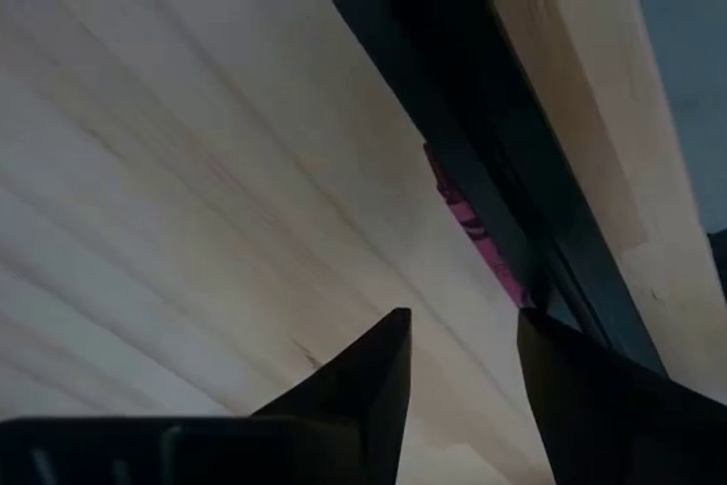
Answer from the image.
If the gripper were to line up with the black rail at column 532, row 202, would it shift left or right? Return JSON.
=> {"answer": "right"}
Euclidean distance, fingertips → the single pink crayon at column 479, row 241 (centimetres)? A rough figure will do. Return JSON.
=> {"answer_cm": 2}
